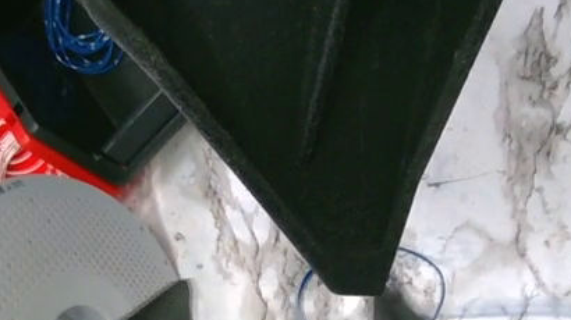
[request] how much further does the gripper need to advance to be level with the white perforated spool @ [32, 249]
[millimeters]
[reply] Estimated 83 mm.
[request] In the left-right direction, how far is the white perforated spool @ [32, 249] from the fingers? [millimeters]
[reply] Just about 129 mm to the left.
